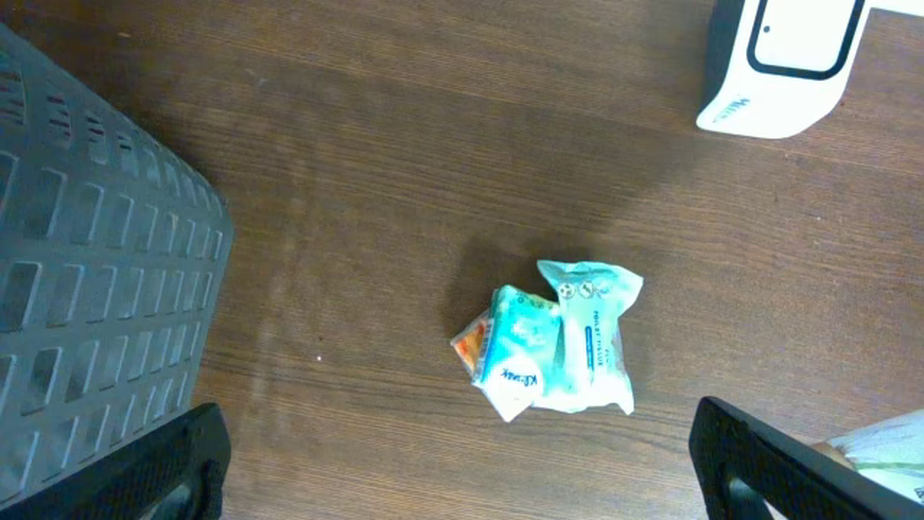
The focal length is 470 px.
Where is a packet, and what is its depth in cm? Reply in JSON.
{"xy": [598, 288], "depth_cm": 35.1}
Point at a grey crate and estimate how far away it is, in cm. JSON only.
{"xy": [117, 231], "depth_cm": 23.0}
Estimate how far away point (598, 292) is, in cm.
35.0
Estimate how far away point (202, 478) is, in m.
0.087
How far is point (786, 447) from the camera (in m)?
0.072
